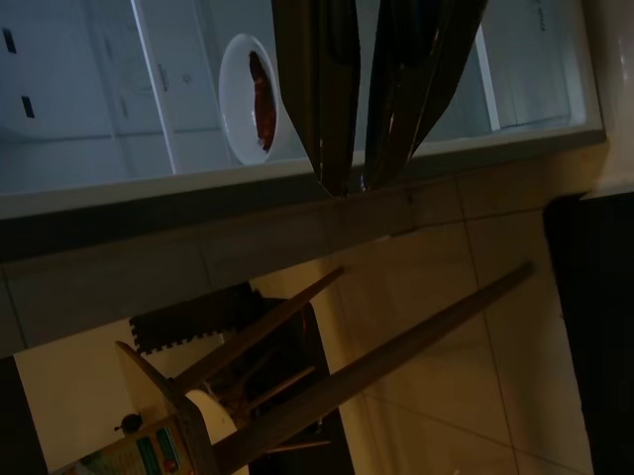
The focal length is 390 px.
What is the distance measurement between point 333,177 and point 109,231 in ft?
0.674

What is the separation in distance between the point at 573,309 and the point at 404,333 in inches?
15.71

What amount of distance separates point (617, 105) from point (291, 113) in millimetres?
810

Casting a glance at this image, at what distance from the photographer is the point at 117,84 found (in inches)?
21.01

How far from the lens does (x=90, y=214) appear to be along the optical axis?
0.238m

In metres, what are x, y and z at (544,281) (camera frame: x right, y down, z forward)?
(0.485, 0.079, 0.834)

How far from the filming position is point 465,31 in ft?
0.210

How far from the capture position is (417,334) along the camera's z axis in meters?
0.665

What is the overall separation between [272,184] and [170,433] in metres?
0.279

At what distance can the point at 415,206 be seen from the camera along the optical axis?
102.4 cm

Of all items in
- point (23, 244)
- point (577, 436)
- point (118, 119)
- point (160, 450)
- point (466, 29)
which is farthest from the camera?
point (577, 436)

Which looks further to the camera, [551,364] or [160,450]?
[551,364]

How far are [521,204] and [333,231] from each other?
1.342 ft

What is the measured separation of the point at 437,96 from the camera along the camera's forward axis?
0.238 feet

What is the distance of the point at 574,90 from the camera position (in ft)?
2.144

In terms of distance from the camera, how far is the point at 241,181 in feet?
0.989

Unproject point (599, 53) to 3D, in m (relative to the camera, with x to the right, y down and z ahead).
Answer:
(0.481, -0.325, 0.663)

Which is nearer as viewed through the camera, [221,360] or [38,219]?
[38,219]

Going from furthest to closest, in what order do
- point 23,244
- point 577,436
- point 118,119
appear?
point 577,436
point 118,119
point 23,244

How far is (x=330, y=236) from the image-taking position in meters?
0.858

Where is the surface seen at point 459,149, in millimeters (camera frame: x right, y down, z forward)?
(167, -112, 463)

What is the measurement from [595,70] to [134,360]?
0.931 meters

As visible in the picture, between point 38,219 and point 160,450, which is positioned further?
point 160,450
